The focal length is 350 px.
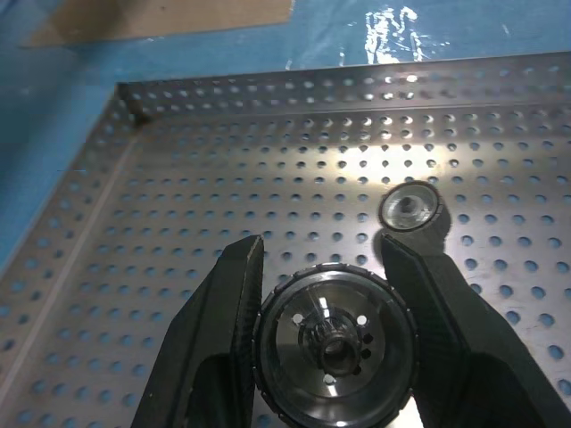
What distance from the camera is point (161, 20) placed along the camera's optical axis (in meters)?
0.44

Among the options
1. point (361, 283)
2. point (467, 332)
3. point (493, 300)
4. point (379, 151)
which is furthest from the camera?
point (379, 151)

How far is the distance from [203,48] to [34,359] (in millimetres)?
325

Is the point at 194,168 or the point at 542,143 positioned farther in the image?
the point at 194,168

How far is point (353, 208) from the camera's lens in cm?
22.7

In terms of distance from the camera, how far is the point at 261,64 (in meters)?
0.33

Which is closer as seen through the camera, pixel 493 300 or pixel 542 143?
pixel 493 300

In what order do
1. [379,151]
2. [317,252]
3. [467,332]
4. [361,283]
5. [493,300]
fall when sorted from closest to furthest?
[467,332], [361,283], [493,300], [317,252], [379,151]

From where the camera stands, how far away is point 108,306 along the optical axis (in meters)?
0.22

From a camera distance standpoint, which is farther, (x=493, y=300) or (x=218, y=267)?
(x=493, y=300)

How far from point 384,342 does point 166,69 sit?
376mm

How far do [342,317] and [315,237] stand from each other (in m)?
0.14

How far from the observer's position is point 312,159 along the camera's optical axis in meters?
0.26

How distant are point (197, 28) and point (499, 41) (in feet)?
1.04

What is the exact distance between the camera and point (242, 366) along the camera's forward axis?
0.07 metres

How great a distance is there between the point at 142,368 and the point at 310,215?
0.13 metres

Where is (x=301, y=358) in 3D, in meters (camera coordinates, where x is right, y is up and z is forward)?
(0.003, -0.032, 0.081)

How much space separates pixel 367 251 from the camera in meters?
0.21

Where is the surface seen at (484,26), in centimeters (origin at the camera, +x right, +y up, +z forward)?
(16.7, 16.3, 29.2)

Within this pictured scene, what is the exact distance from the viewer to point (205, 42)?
0.39m

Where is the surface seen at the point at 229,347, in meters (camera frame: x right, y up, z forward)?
(-0.010, -0.023, 0.062)

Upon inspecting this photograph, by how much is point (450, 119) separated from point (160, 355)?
25.3 cm

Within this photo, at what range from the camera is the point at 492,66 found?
0.24 metres
